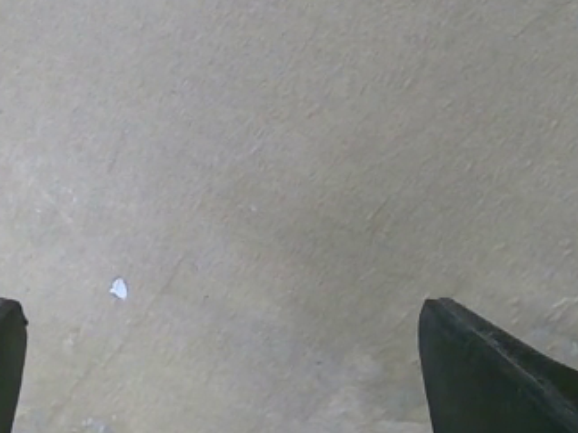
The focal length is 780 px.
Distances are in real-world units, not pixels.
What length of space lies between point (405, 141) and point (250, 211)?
0.044 m

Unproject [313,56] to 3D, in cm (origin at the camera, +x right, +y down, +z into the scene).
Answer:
(0.6, -4.0, 19.6)

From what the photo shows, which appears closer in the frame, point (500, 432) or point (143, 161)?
point (500, 432)

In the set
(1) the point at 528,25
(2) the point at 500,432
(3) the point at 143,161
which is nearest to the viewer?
(2) the point at 500,432

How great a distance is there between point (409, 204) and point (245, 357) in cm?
6.1

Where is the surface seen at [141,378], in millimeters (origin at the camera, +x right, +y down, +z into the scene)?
(-42, 46, 217)

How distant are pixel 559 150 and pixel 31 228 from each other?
0.141 meters

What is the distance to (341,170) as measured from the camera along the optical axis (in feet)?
0.654

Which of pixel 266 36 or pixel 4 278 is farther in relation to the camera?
pixel 4 278

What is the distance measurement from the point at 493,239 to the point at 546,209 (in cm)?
1.4

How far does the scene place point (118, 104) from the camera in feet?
0.676

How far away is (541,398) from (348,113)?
0.368ft

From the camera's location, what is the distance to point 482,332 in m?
0.124

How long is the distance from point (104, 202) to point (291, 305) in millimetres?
59

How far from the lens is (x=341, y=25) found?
19.4 cm

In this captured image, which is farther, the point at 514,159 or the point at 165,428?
the point at 165,428

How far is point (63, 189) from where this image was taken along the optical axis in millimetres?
213

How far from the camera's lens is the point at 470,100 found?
0.191 m

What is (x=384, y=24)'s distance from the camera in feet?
0.630

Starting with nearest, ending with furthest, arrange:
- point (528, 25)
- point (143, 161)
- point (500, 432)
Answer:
point (500, 432) → point (528, 25) → point (143, 161)

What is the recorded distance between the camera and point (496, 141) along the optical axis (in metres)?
0.192

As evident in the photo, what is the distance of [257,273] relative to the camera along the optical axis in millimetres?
207

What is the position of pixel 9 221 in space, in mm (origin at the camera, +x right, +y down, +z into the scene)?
(-80, 2, 217)
